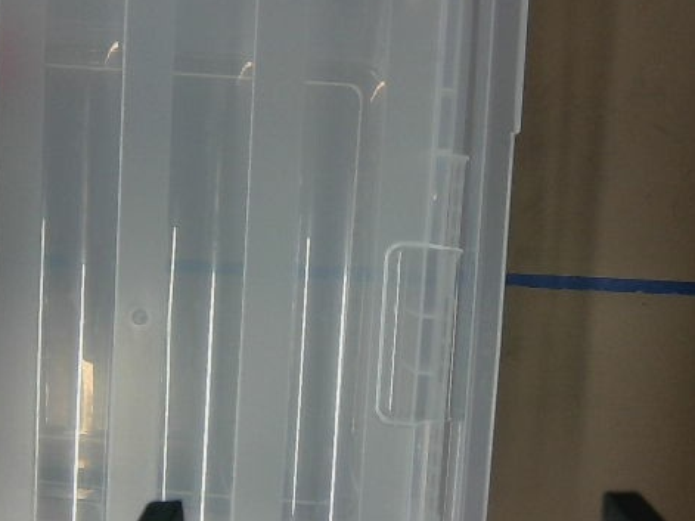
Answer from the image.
Along the viewing direction, how far away is pixel <517, 62> (mm)?
301 millimetres.

How far back from the lens is pixel <651, 433> (mm)?
508 millimetres.

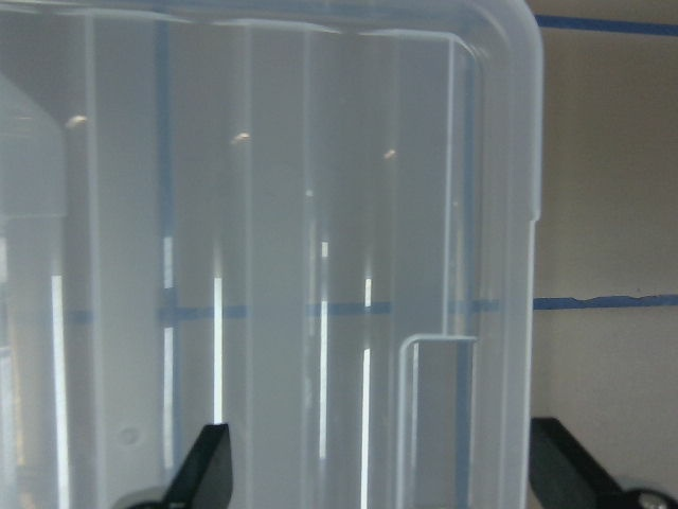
Along the viewing direction, how far away is pixel <612, 164> (mm)?
425 millimetres.

How far back from the lens is pixel <635, 312> (mm)?
438 millimetres.

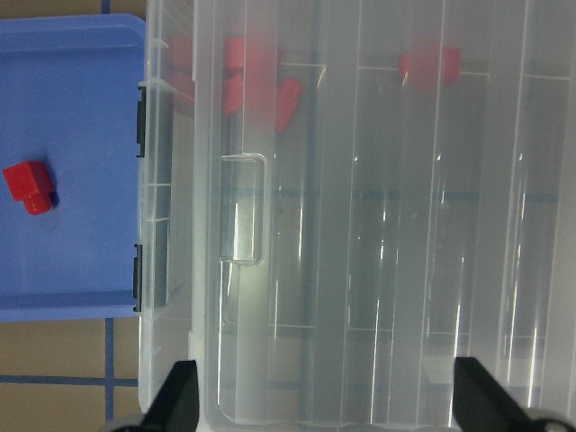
Along the viewing direction, how far away is pixel <183, 415> (mm)?
127 millimetres.

How far back from the lens is pixel <110, 337> (mm)?
502 millimetres.

